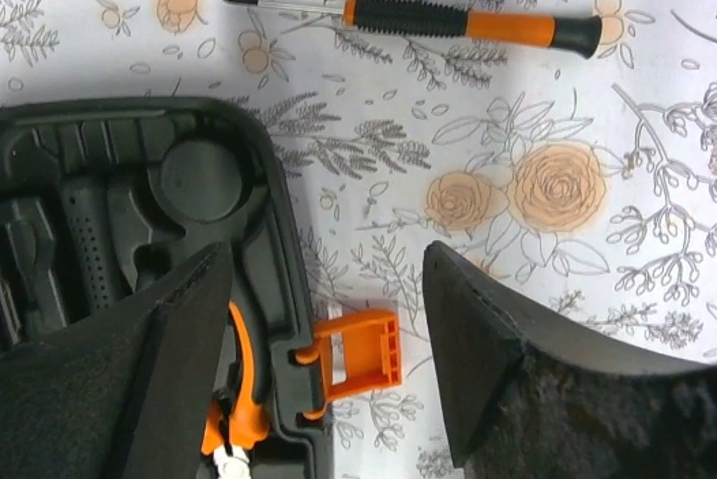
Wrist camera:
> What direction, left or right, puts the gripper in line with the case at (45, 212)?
left
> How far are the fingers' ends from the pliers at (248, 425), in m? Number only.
0.130
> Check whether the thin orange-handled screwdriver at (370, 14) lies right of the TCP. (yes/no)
yes
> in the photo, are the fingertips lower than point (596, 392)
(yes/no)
no
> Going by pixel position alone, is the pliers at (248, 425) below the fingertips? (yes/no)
yes
